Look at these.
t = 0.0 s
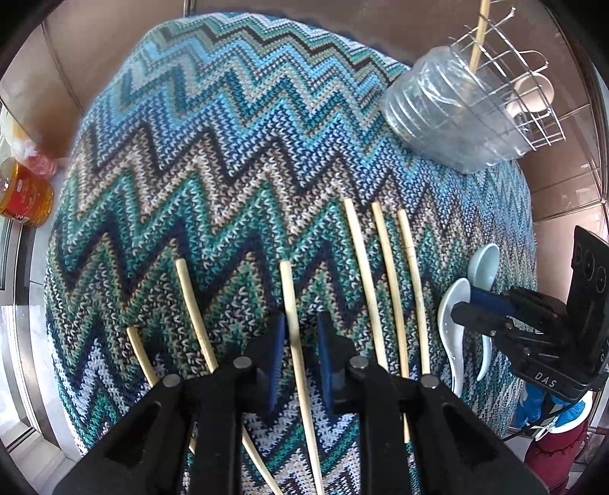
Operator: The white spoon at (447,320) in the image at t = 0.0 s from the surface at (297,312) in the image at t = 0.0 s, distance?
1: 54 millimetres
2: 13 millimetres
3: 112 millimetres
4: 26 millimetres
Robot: 3
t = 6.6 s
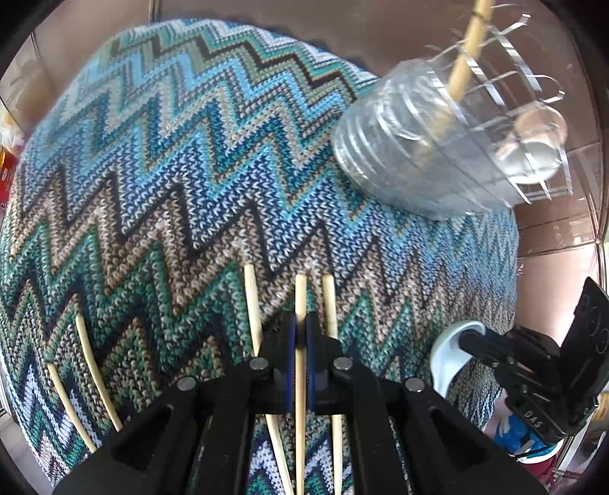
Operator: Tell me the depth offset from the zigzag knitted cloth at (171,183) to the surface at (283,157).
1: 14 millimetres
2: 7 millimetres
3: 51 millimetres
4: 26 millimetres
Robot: 4
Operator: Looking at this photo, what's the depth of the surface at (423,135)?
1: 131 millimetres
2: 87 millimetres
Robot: 2
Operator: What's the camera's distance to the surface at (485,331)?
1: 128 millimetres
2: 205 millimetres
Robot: 1
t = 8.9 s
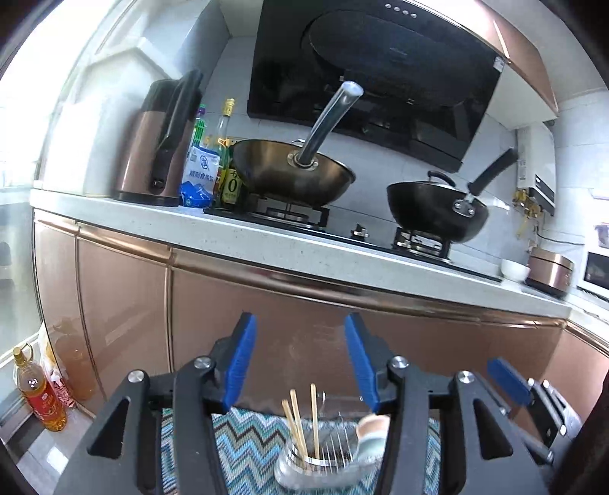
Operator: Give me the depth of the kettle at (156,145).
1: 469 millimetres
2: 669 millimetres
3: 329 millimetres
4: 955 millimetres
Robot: 3
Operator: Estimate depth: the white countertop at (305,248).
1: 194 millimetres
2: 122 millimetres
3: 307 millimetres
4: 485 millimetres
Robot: 3
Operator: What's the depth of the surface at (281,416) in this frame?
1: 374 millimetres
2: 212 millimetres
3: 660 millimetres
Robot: 1
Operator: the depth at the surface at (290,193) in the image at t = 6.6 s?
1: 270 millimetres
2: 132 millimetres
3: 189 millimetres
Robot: 2
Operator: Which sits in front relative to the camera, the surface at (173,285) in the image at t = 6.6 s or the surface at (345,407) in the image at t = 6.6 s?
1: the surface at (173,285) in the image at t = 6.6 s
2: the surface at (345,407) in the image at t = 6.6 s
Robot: 2
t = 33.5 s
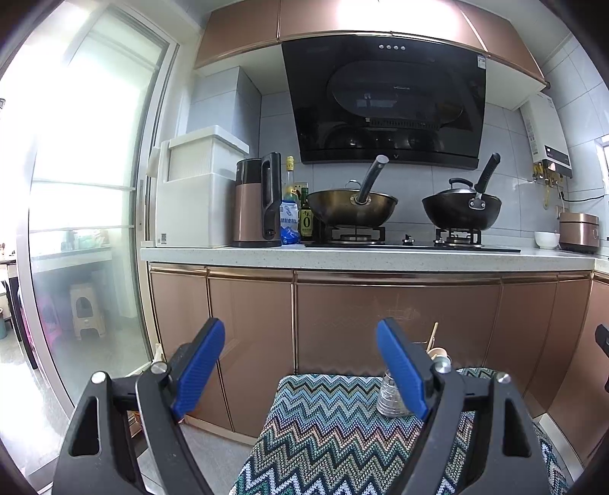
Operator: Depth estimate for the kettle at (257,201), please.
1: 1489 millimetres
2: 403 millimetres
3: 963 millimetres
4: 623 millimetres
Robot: 4
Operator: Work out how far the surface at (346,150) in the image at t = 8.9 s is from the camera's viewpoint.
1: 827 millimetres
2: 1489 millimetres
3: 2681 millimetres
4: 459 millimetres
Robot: 1
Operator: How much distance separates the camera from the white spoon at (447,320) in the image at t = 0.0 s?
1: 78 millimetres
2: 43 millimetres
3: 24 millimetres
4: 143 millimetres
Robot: 4
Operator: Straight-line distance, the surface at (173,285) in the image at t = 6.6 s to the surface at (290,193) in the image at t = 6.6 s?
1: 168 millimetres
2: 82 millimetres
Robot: 2
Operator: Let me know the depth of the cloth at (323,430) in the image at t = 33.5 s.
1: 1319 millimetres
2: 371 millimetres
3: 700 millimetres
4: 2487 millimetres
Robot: 2
